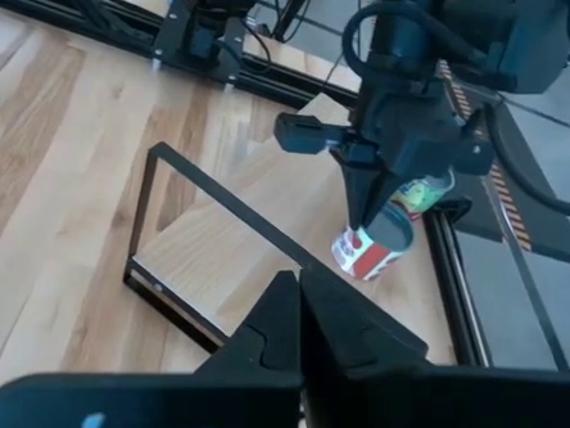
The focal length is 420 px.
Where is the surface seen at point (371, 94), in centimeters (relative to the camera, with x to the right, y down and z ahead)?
(6.8, -9.4, 33.4)

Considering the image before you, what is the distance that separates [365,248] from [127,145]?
296mm

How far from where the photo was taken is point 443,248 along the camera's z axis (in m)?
0.571

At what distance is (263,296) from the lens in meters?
0.087

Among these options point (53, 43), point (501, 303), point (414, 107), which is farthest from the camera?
point (501, 303)

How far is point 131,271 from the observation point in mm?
379

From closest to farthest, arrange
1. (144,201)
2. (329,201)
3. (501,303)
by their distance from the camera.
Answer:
(144,201) → (329,201) → (501,303)

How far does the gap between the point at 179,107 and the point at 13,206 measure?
253 mm

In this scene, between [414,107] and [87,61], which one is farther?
[87,61]

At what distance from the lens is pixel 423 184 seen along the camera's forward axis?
0.437 m

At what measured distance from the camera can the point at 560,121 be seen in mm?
3422

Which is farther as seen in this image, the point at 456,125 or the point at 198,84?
the point at 198,84

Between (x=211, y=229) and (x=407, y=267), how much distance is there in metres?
0.274

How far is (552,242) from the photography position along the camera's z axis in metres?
2.441

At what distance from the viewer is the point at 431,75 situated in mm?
324

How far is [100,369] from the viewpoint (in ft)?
1.062

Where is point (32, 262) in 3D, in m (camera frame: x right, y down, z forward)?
(-0.228, 0.044, 0.353)

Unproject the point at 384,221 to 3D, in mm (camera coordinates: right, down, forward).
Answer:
(97, 8, 418)

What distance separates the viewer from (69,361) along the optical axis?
31.8cm

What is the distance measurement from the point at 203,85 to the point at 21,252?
0.355m

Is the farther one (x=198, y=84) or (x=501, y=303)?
(x=501, y=303)

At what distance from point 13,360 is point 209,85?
1.455 ft

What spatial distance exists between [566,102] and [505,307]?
2554 mm
